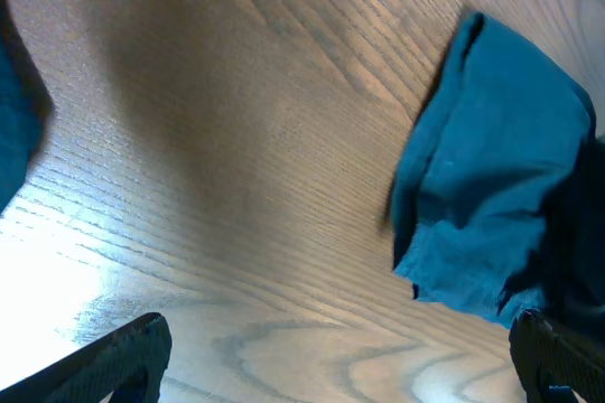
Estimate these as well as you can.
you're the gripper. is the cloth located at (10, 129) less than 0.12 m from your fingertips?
nope

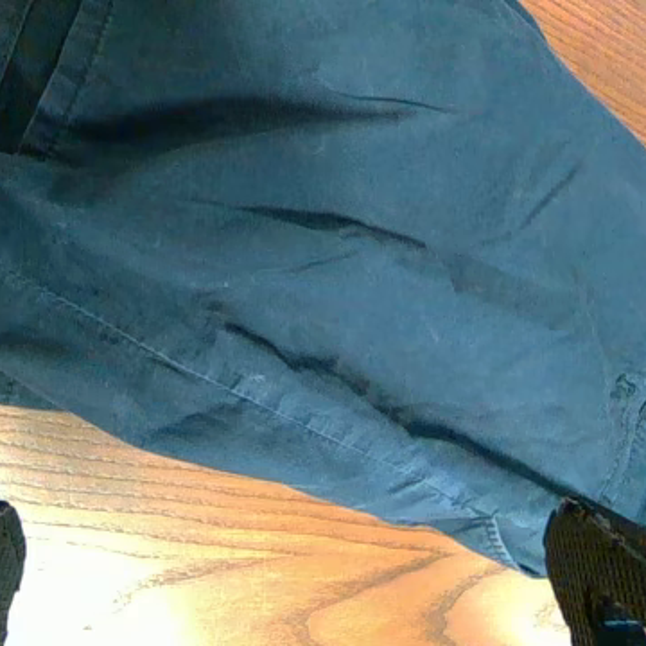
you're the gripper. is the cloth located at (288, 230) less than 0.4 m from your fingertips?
yep

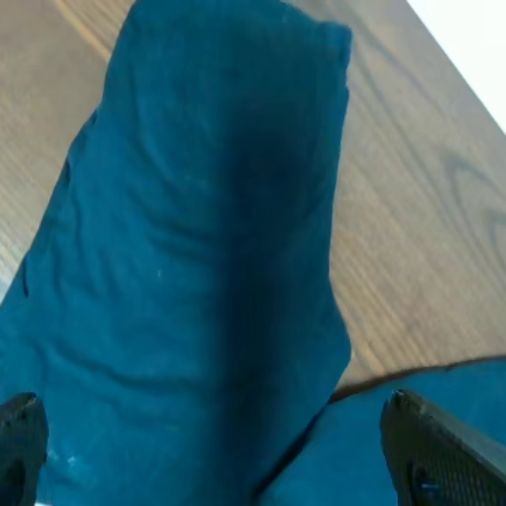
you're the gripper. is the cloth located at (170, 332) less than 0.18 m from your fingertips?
nope

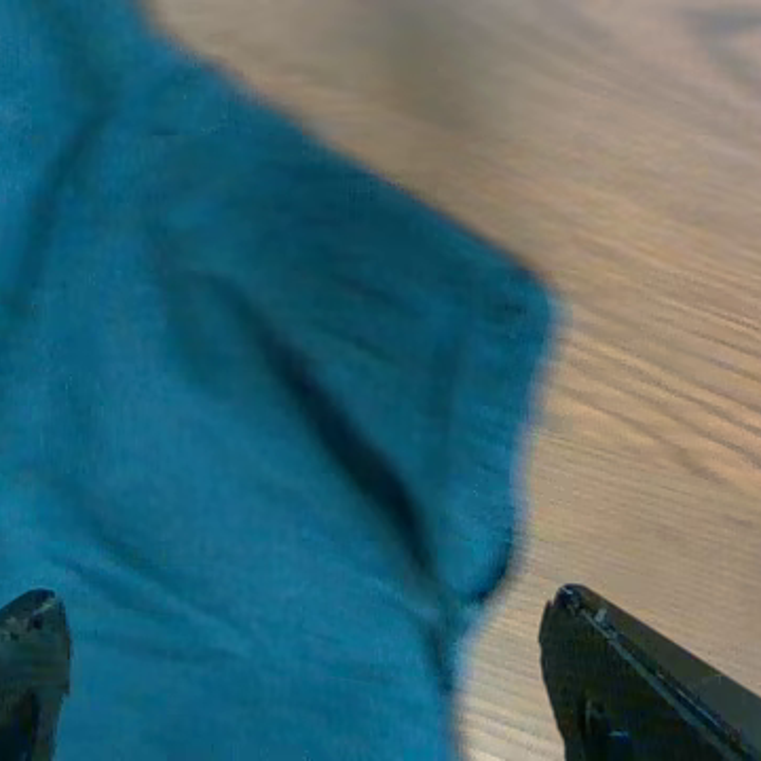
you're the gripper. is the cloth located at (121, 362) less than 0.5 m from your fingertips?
yep

